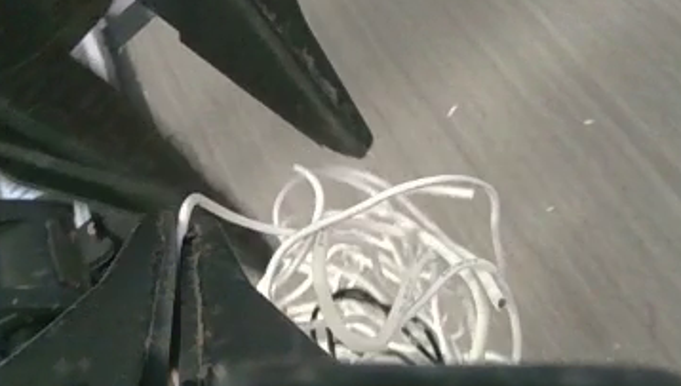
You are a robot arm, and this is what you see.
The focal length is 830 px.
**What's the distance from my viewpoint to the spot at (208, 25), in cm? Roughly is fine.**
20

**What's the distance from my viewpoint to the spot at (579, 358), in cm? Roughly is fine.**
39

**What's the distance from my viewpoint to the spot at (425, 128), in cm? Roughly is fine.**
46

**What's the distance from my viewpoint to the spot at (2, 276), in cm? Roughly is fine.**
38

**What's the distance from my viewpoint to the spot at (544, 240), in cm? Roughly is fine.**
41

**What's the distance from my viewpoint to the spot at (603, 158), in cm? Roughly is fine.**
41

